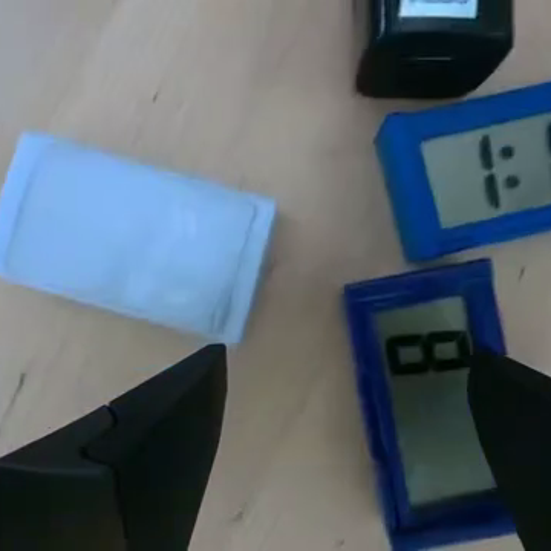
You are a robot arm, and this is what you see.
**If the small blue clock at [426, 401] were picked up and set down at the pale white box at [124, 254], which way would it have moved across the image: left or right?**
left

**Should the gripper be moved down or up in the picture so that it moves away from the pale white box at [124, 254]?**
down

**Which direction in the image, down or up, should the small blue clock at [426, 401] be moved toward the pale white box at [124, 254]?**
up

